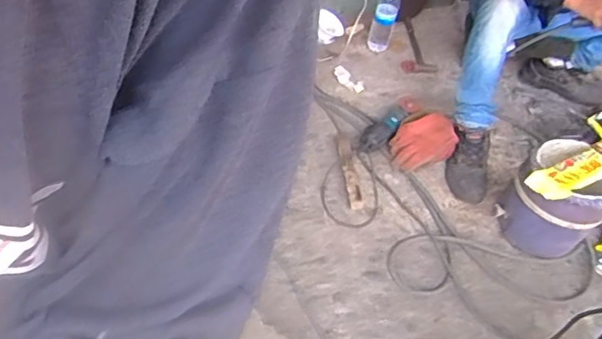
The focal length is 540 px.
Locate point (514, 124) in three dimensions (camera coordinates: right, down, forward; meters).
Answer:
(0.676, -0.154, 1.881)

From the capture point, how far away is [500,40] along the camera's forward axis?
151.6cm

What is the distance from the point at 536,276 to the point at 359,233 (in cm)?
45.6

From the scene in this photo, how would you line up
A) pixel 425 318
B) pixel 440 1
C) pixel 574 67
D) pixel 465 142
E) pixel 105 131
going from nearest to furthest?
pixel 105 131
pixel 425 318
pixel 465 142
pixel 574 67
pixel 440 1

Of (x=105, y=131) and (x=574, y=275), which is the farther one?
(x=574, y=275)

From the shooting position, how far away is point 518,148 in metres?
1.806

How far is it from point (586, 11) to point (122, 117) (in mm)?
1644

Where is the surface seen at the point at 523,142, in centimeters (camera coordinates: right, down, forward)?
(67.7, -9.1, 181.8)

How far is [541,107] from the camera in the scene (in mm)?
1895

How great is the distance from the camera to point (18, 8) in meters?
0.138

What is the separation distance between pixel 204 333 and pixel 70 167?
12.3 centimetres

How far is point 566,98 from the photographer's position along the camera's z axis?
1.864m

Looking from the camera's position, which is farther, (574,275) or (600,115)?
(600,115)

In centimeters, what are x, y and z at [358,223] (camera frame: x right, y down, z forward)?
(14.4, 14.2, 152.5)

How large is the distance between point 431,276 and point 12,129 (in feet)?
4.631

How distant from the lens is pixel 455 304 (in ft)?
4.739

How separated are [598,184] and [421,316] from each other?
51.4 centimetres

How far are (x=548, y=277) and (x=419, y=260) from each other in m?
0.323

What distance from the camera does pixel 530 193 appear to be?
1404 mm

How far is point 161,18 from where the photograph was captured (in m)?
0.164

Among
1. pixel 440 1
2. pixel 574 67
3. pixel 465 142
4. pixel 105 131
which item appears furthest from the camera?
pixel 440 1

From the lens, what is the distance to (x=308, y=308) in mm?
1371

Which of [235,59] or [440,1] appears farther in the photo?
[440,1]
